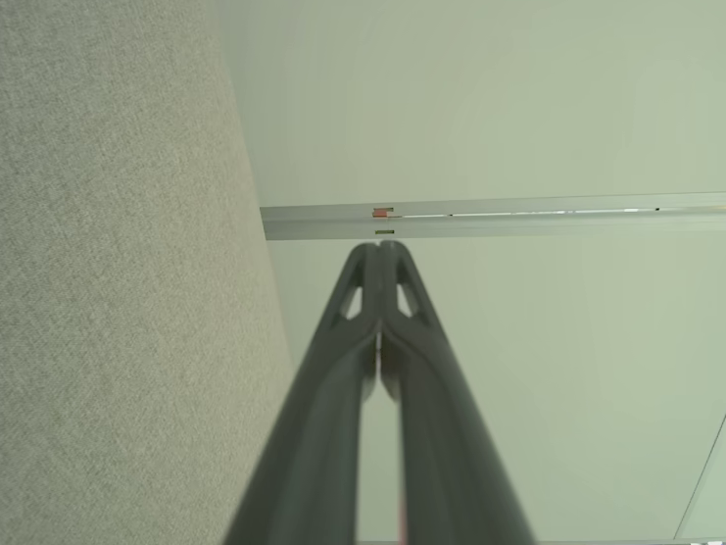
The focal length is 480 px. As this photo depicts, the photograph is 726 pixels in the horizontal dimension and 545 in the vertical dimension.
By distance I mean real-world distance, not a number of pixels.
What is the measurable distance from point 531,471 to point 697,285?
22.28 inches

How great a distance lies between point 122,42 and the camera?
23.6 centimetres

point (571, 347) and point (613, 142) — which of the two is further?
point (571, 347)

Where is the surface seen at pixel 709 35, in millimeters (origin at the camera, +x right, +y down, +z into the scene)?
(490, -333, 635)

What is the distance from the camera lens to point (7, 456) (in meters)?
0.183

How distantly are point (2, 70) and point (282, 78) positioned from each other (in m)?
0.586

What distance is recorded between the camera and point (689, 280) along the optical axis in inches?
33.47

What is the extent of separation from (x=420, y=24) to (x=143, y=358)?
1.949 ft

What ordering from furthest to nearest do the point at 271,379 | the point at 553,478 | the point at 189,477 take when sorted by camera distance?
the point at 553,478 → the point at 271,379 → the point at 189,477

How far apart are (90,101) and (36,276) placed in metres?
0.085

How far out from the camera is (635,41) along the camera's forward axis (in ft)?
2.122

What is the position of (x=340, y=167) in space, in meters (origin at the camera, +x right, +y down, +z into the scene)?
(-0.038, -0.176, 0.788)

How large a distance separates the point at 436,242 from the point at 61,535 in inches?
28.15

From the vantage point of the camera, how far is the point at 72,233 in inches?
8.11

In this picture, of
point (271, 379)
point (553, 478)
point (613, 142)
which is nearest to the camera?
point (271, 379)

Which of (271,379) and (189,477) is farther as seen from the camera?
(271,379)

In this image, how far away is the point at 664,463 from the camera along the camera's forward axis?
110.0 cm

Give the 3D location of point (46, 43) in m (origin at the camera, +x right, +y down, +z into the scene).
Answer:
(-0.131, -0.094, 0.186)

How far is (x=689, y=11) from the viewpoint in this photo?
620 mm

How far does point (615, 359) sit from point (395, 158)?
1.974 feet

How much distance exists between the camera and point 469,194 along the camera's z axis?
80.3 centimetres

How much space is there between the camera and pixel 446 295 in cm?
91.7

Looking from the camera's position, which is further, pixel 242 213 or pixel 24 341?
pixel 242 213
